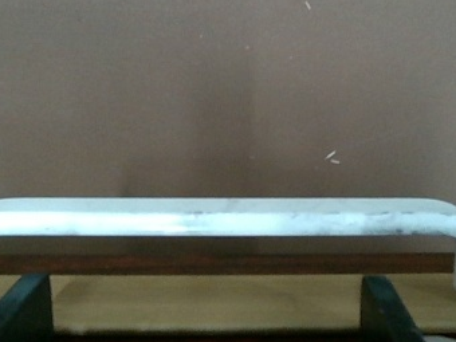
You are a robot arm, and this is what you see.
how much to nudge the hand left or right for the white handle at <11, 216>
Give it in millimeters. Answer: About 61 mm left.
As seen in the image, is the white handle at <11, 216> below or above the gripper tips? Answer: The white handle at <11, 216> appears above the gripper tips in the image.
